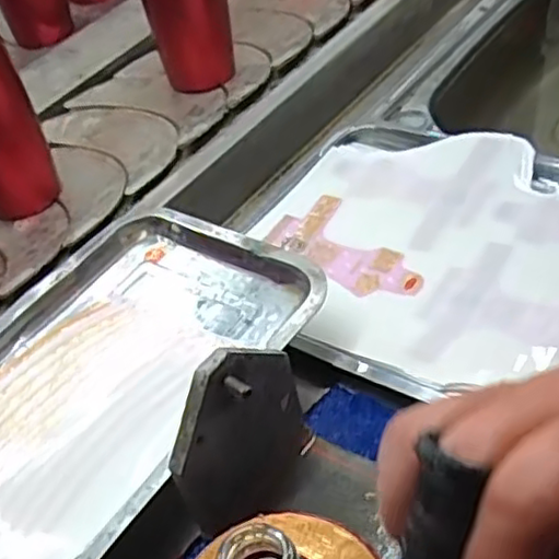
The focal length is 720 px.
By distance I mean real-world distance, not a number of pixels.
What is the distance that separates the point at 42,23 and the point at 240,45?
28.9 centimetres

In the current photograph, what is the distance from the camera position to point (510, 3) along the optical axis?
933mm

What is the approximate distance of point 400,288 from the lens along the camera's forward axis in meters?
0.570

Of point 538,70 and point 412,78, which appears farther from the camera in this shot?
point 538,70

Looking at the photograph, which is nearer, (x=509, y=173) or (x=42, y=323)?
(x=42, y=323)

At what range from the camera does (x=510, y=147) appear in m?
0.658

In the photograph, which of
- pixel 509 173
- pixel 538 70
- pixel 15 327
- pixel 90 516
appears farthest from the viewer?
pixel 538 70

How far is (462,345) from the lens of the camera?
51.2 cm

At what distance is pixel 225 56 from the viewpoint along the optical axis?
829 mm

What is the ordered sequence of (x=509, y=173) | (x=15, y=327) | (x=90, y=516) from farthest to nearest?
(x=509, y=173), (x=15, y=327), (x=90, y=516)

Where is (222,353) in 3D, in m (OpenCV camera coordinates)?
(-0.029, 0.040, 0.377)

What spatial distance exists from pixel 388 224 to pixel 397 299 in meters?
0.085

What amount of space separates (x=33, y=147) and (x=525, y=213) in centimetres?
43.5

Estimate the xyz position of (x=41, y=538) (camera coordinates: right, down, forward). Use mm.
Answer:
(-138, 150, 399)

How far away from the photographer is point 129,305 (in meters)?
0.548

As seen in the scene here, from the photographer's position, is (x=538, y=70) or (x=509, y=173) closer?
(x=509, y=173)

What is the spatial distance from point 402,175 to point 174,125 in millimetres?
243

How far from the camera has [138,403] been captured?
1.542 ft

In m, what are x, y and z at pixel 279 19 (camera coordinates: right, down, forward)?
(0.001, -0.290, 0.906)

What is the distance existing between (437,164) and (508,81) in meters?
0.478

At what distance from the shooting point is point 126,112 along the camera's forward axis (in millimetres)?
817

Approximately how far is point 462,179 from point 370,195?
8.0cm

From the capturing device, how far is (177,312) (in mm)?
533
